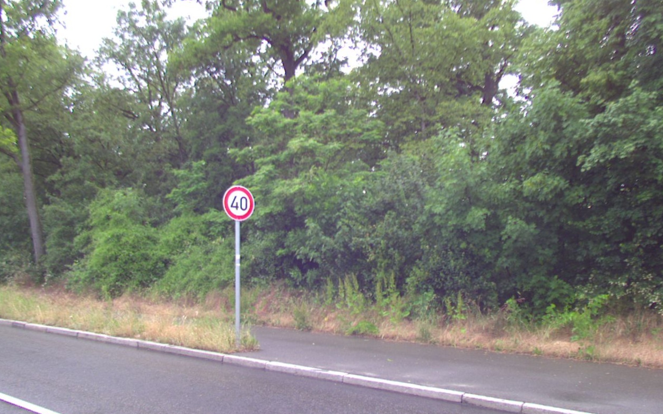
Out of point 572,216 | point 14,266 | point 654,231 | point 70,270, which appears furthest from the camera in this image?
point 14,266

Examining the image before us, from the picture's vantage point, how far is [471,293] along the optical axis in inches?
488

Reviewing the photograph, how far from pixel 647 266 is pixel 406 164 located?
6.27 m

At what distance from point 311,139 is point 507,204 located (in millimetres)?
6382

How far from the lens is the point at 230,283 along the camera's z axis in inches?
665

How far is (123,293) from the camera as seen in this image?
64.7 ft

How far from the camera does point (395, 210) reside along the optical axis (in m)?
14.2

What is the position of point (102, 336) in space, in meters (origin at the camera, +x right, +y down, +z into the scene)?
(-4.60, 2.54, 10.27)

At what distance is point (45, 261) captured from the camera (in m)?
27.3

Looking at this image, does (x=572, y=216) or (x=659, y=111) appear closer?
(x=659, y=111)

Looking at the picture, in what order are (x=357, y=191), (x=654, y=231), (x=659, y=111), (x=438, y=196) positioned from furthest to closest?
(x=357, y=191)
(x=438, y=196)
(x=654, y=231)
(x=659, y=111)

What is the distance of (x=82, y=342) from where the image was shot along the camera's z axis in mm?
10499

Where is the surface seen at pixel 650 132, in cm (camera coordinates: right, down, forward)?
(554, -124, 965)

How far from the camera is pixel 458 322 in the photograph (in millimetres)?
12589

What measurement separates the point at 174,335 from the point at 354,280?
5.62 meters

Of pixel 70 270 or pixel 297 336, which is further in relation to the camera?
pixel 70 270

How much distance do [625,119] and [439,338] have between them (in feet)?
17.0

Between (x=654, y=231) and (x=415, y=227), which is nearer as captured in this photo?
(x=654, y=231)

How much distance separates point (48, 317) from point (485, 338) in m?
10.2

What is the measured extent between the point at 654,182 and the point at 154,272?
54.9ft

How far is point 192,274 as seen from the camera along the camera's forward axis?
1821 centimetres

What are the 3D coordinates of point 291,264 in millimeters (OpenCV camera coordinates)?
(-1190, 1663, 15661)

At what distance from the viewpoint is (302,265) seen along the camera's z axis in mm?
16050
